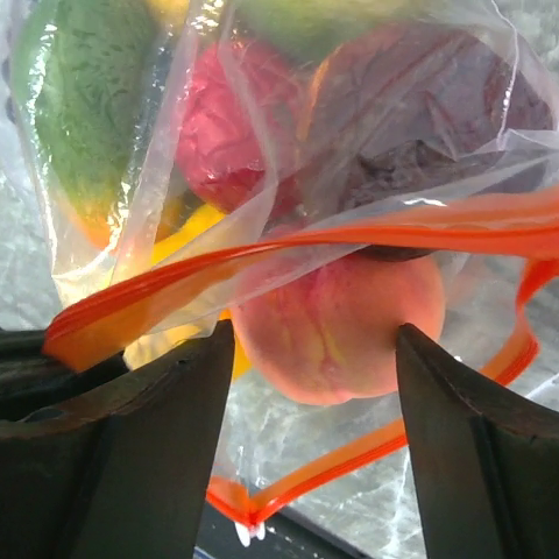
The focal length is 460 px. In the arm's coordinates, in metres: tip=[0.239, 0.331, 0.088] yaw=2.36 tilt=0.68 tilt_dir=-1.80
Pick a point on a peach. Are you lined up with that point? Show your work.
Peach: at (317, 334)
Going straight down, the gripper lands at: (311, 334)
Gap right in the picture: about 0.003 m
Gap up in the picture: about 0.001 m
Picture right, in the arm's axes = (cos(yaw), sin(yaw)) = (cos(2.36), sin(2.36)) = (-0.710, 0.704)
Picture up, in the arm's axes = (-sin(yaw), cos(yaw)) = (-0.704, -0.710)
Move = gap right * picture right + gap up * picture up = 0.003 * (-0.710, 0.704) + 0.001 * (-0.704, -0.710) = (-0.003, 0.001) m
Goal = tip + move = (0.239, 0.331) + (-0.003, 0.001) = (0.236, 0.332) m
Length of the move = sqrt((-0.003)^2 + 0.001^2) = 0.003 m
Lined up (within 0.02 m)? 0.003 < 0.02, so yes
